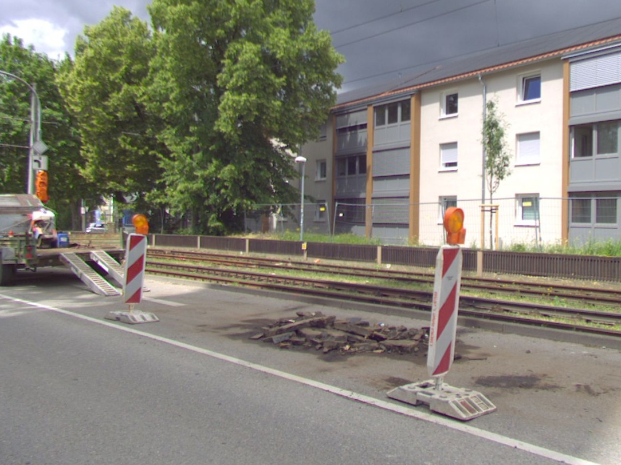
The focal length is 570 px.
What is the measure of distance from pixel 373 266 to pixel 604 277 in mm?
7694

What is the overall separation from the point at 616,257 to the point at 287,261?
40.9ft

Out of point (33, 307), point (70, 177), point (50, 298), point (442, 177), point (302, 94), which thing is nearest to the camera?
point (33, 307)

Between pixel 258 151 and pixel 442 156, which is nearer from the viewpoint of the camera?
pixel 442 156

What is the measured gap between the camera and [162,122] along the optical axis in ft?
116

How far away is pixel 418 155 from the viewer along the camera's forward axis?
2939 cm

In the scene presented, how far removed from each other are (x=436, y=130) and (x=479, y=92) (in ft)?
10.4

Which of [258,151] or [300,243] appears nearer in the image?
[300,243]

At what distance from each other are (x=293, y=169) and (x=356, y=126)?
474 centimetres

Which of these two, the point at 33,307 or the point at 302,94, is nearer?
the point at 33,307

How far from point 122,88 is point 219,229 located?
11.3 meters

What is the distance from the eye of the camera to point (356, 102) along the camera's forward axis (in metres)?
34.3

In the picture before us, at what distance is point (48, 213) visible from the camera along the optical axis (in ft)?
52.9

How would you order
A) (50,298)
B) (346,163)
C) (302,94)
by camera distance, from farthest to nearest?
(346,163) > (302,94) > (50,298)

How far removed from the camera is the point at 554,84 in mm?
22731

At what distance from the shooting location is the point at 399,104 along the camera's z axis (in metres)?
30.3

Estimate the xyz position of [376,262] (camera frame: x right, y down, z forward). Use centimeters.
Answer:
(220, 96, 1875)

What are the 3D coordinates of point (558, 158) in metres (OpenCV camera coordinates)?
(10.23, -2.98, 22.60)

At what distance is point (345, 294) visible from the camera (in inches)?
433

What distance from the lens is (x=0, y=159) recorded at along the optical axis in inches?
1664

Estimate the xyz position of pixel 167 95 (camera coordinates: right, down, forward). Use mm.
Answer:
(-7823, -7391, 32203)

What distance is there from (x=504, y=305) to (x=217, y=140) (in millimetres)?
23191

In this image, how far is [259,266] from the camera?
1937cm
